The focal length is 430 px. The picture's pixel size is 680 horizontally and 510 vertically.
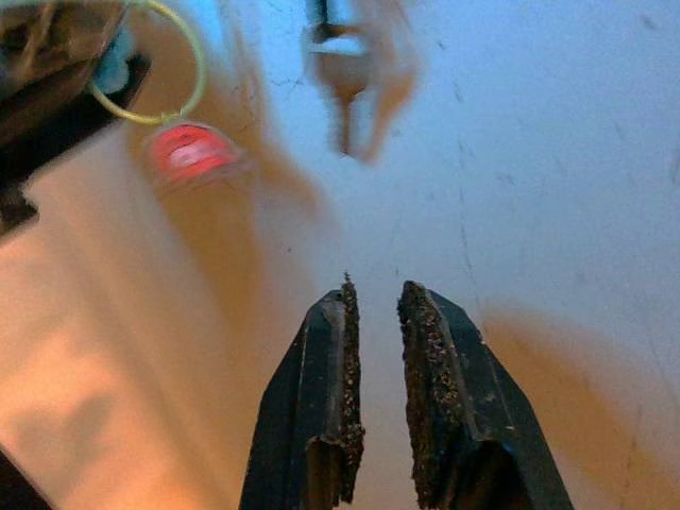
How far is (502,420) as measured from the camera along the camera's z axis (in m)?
0.069

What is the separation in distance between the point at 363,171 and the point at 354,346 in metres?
0.073

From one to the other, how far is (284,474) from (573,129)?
93 mm

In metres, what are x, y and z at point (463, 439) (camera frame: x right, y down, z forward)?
(0.019, 0.030, 0.067)

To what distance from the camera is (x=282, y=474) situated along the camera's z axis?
6.5cm

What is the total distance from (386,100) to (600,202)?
63 millimetres

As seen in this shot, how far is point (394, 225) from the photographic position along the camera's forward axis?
14.5 centimetres

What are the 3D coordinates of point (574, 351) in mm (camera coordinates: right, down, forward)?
(64, 28, 117)

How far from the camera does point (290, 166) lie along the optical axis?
167 mm

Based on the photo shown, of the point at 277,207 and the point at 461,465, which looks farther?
the point at 277,207

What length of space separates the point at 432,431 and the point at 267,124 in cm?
13.0

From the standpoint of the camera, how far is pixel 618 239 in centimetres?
10.1

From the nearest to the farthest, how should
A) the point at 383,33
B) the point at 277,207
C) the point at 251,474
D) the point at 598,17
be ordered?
1. the point at 251,474
2. the point at 598,17
3. the point at 383,33
4. the point at 277,207

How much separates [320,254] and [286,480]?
0.118 m

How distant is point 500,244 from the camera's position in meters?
0.122

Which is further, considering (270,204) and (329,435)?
(270,204)

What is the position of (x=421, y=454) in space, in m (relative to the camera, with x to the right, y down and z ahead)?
(0.015, 0.037, 0.078)

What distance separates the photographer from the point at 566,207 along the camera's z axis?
106 mm

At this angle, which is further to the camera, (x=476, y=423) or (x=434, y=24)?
(x=434, y=24)

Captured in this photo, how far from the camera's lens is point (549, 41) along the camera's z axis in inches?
3.71

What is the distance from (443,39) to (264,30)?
2.72 inches

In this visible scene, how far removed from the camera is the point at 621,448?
0.117 meters

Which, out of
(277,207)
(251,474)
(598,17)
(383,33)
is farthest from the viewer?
(277,207)
